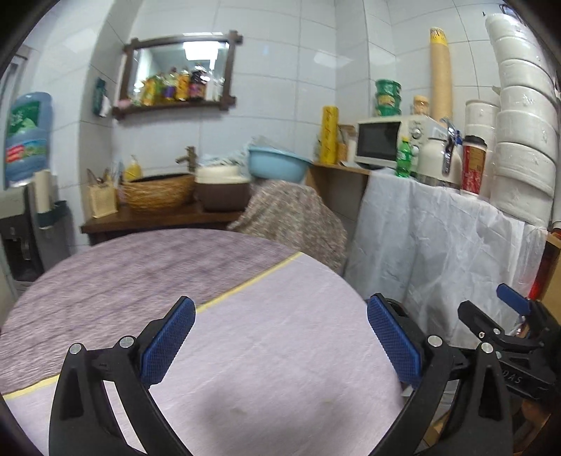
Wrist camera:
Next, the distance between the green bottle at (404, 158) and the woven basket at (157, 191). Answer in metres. 0.978
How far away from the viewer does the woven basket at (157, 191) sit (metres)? 0.774
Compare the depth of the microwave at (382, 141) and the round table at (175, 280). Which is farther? microwave
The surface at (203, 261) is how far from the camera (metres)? 0.472
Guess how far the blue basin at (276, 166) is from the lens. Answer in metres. 0.958
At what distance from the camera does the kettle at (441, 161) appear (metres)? 0.513
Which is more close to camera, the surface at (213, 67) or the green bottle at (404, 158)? green bottle at (404, 158)
